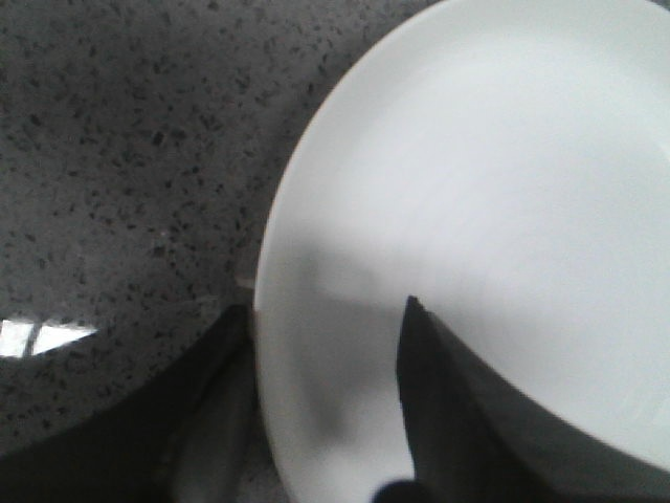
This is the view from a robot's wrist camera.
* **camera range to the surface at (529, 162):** 0.16 m
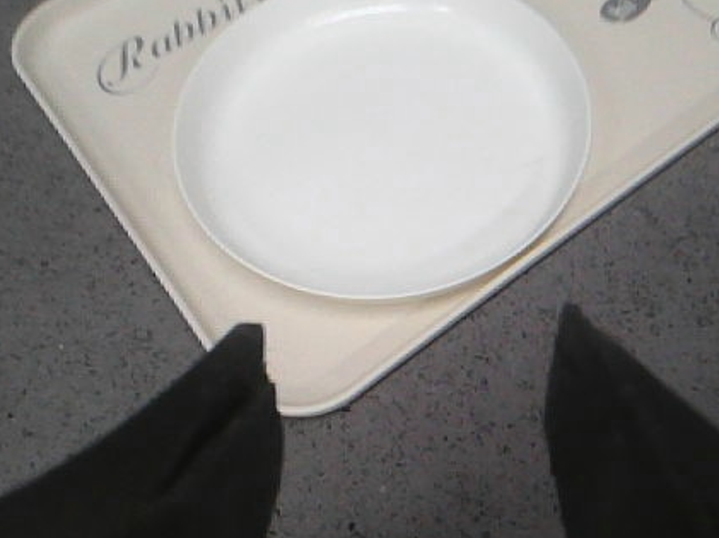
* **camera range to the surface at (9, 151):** 0.40 m
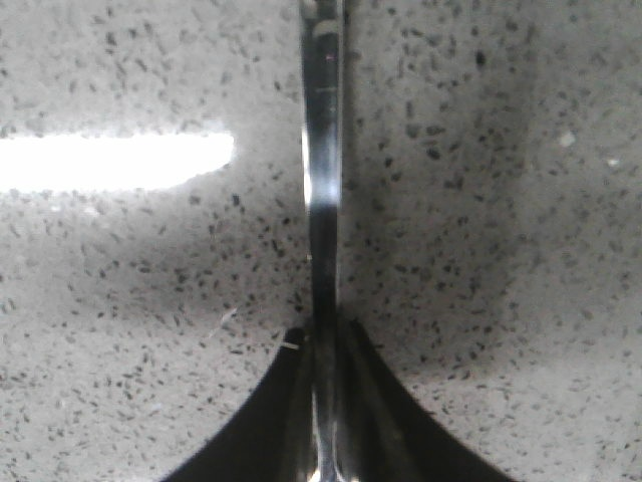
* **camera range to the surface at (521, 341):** 0.13 m
